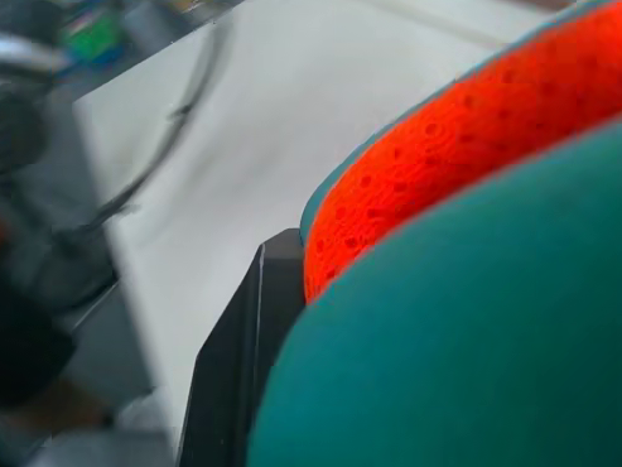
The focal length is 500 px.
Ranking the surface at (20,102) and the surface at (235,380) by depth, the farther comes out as the surface at (20,102).
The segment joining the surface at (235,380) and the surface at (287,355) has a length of 8mm.
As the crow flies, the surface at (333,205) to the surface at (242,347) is 25mm.
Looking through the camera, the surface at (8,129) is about 318mm away.
